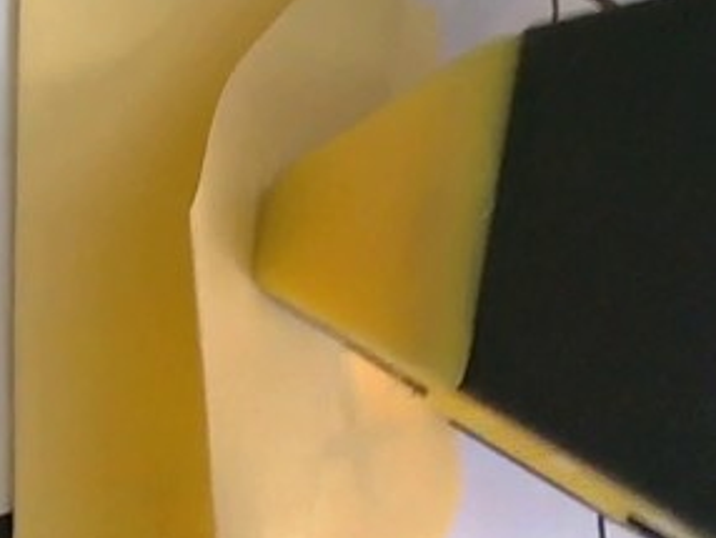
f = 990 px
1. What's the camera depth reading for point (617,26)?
9.8 centimetres
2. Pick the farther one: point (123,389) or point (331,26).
point (331,26)
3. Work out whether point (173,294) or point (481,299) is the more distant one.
point (173,294)
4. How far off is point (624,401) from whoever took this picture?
9.1 centimetres
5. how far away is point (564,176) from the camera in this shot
9.6 centimetres
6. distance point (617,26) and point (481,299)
2.9 centimetres
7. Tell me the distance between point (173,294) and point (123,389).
1.6 centimetres
